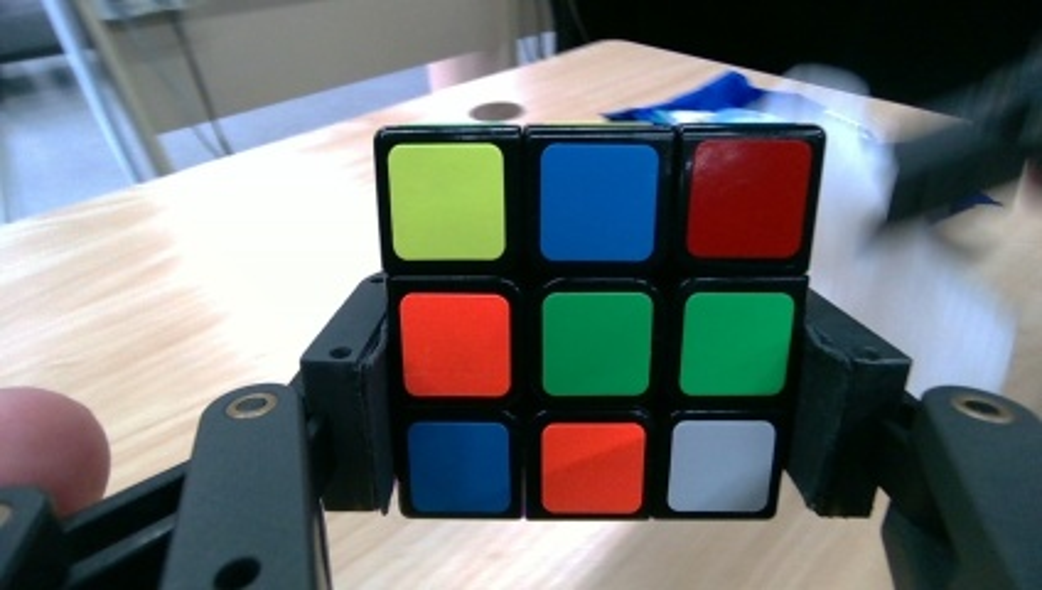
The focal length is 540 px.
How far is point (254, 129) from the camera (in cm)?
147.4
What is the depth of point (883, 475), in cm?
7.1
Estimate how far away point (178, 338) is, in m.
0.26
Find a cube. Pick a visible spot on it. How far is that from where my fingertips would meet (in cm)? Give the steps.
Where the fingertips would meet: at (567, 304), depth ≈ 11.2 cm
Cube: at (591, 333), depth ≈ 8.1 cm
Forward = object depth − fingertip depth = 8.1 − 11.2 = -3.1 cm
Right of the fingertips ≈ 0.1 cm
Down from the fingertips ≈ 0.4 cm
Straight-line distance = √(forward² + right² + down²) = √((-3.1)² + 0.1² + 0.4²) = 3.1 cm
